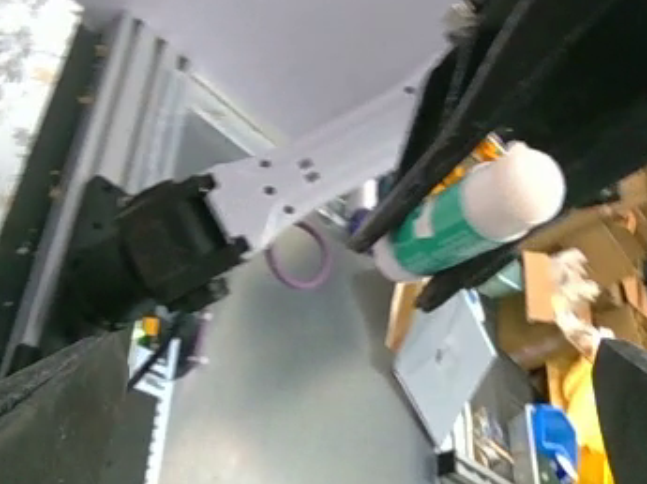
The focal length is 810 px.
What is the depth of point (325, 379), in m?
0.814
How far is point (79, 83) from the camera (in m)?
0.717
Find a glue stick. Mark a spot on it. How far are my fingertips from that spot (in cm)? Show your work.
Where the fingertips would meet: at (352, 354), depth ≈ 14.9 cm
Glue stick: at (501, 201), depth ≈ 17.9 cm
Ahead = object depth - fingertip depth = 17.9 - 14.9 = 3.0 cm
Right of the fingertips ≈ 3.3 cm
Down from the fingertips ≈ -3.0 cm
Total distance = √(ahead² + right² + down²) = √(3.0² + 3.3² + (-3.0)²) = 5.4 cm
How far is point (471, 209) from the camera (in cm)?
18.8
